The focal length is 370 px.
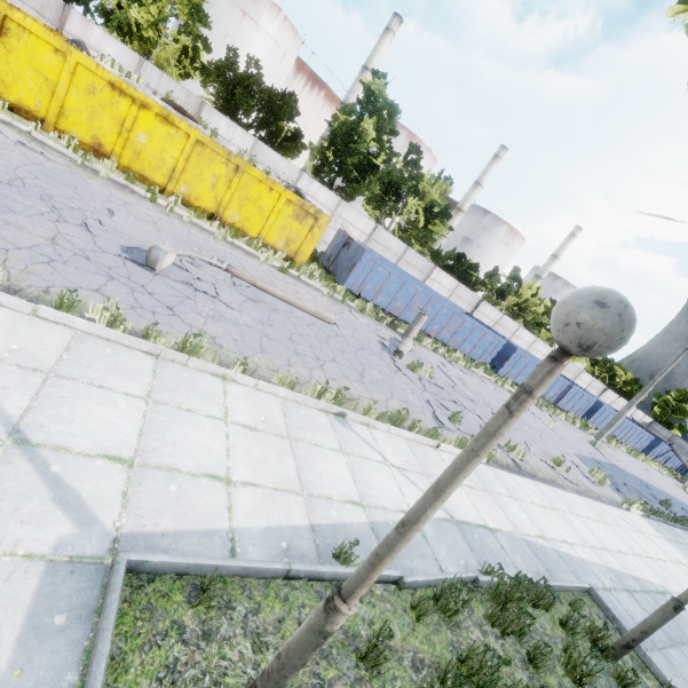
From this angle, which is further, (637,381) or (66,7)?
(637,381)

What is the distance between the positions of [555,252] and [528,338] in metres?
46.5

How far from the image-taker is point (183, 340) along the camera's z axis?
5493 millimetres

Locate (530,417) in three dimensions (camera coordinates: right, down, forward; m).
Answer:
(9.63, 3.74, 18.82)

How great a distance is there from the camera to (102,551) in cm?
291

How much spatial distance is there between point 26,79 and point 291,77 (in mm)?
77952

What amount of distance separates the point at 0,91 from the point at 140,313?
11.0 m

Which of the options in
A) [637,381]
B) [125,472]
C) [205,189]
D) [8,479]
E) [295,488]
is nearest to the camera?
[8,479]

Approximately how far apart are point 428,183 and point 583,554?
25.5 meters

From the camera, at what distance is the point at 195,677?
2598mm

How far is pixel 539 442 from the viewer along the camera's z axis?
594 inches

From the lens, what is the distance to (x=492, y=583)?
17.1 ft

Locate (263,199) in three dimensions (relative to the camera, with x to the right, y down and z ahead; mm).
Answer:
(-3170, -5750, 14455)

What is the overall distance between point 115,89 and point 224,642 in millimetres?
14953

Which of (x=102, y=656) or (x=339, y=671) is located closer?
(x=102, y=656)

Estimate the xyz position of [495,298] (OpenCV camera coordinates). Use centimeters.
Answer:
(1486, -456, 3566)

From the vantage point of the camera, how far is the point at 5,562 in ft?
8.29

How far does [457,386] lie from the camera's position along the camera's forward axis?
14718 mm

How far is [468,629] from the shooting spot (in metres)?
4.39

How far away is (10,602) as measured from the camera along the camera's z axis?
2384 mm

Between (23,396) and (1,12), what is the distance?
1326cm

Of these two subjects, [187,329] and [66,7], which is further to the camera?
[66,7]

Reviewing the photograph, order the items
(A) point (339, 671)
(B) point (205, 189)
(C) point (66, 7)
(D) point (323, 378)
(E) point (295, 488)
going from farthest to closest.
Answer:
(C) point (66, 7)
(B) point (205, 189)
(D) point (323, 378)
(E) point (295, 488)
(A) point (339, 671)
